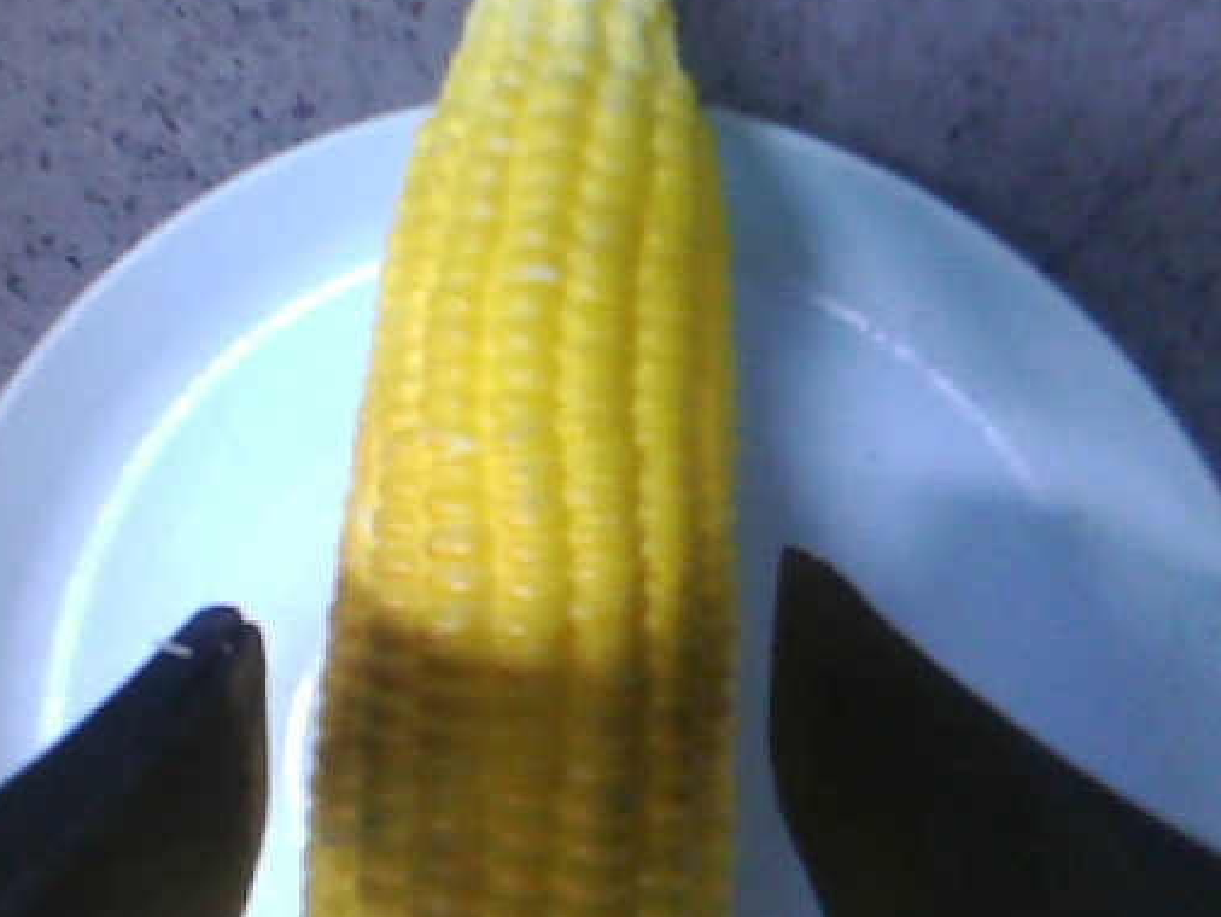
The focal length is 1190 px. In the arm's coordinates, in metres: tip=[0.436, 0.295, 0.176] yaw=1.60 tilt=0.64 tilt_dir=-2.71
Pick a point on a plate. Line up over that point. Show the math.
Plate: at (951, 437)
Where the gripper would land: (538, 685)
Offset right in the picture ~ 0.044 m
Offset up in the picture ~ 0.029 m
Picture right, in the arm's axes = (cos(yaw), sin(yaw)) = (cos(1.60), sin(1.60)) = (-0.029, 1.000)
Picture up, in the arm's axes = (-sin(yaw), cos(yaw)) = (-1.000, -0.029)
Move = offset right * picture right + offset up * picture up = 0.044 * (-0.029, 1.000) + 0.029 * (-1.000, -0.029) = (-0.030, 0.043) m
New position = tip + move = (0.436, 0.295) + (-0.030, 0.043) = (0.406, 0.338) m
Distance to move = sqrt((-0.030)**2 + 0.043**2) = 0.052 m
Already lined up (within 0.02 m)? 0.052 >= 0.02, so no
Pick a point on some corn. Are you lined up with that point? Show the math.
Corn: at (522, 809)
Where the gripper would land: (538, 685)
Offset right in the picture ~ -0.002 m
Offset up in the picture ~ -0.012 m
Picture right, in the arm's axes = (cos(yaw), sin(yaw)) = (cos(1.60), sin(1.60)) = (-0.029, 1.000)
Picture up, in the arm's axes = (-sin(yaw), cos(yaw)) = (-1.000, -0.029)
Move = offset right * picture right + offset up * picture up = -0.002 * (-0.029, 1.000) + (-0.012) * (-1.000, -0.029) = (0.012, -0.002) m
New position = tip + move = (0.436, 0.295) + (0.012, -0.002) = (0.448, 0.293) m
Distance to move = sqrt(0.012**2 + (-0.002)**2) = 0.012 m
Lined up (within 0.02 m)? 0.012 < 0.02, so yes
